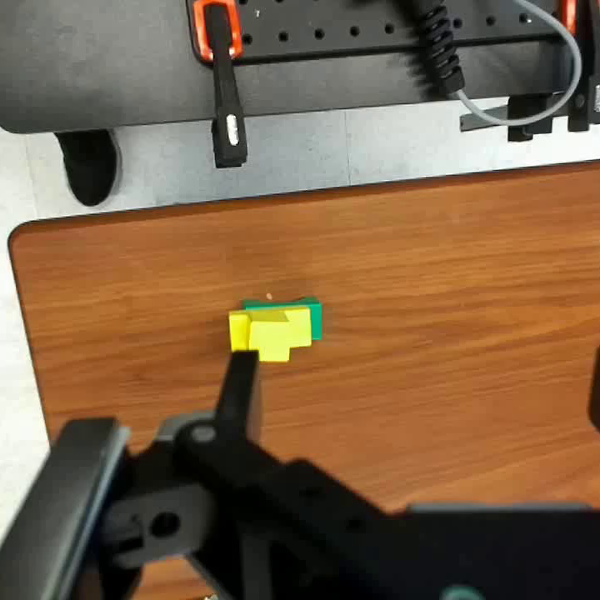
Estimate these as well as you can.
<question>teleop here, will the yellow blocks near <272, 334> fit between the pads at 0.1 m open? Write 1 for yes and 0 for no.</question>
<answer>1</answer>
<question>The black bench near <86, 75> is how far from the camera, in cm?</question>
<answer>Estimated at 45 cm.</answer>
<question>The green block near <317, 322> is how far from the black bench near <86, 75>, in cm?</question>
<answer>approx 25 cm</answer>
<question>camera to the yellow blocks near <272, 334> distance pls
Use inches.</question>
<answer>Close to 18 in.</answer>
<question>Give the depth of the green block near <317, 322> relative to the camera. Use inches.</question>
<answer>Roughly 19 in from the viewpoint.</answer>
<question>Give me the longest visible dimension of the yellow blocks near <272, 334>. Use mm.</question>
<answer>Approximately 64 mm.</answer>
